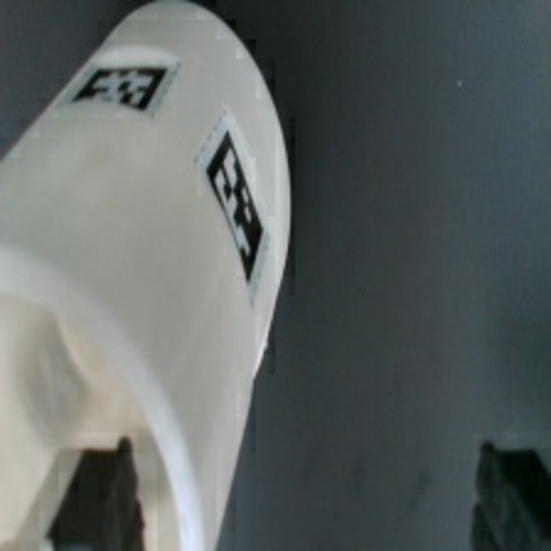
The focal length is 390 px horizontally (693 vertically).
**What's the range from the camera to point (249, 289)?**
102 mm.

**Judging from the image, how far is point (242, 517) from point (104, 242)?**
149 mm.

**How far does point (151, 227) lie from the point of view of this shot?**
76 mm.

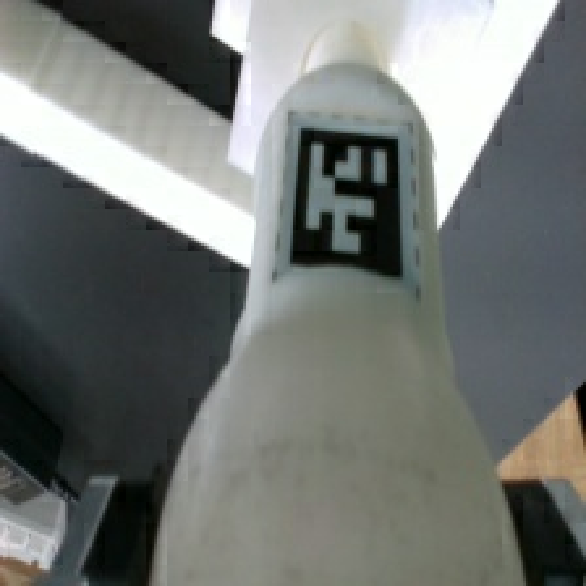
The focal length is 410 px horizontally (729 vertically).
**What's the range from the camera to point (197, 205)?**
185 mm.

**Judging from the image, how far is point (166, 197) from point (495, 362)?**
208 mm.

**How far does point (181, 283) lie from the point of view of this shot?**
260 mm.

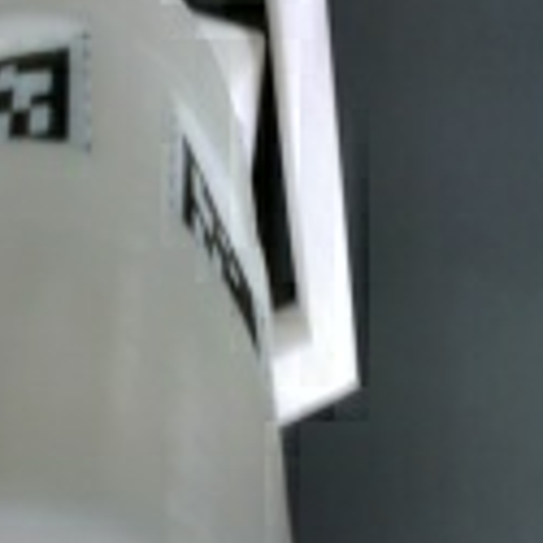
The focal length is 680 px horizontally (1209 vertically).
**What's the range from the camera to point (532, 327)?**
376 mm.

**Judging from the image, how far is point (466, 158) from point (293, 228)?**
95 mm.

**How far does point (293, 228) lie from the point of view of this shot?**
321 mm.

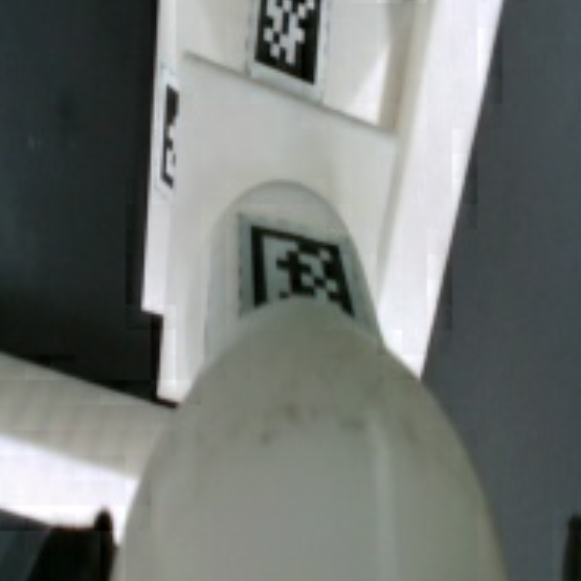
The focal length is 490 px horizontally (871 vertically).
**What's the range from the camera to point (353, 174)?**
134 mm.

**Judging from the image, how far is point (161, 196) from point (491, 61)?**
128 mm.

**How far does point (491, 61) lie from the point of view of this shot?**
186 mm.

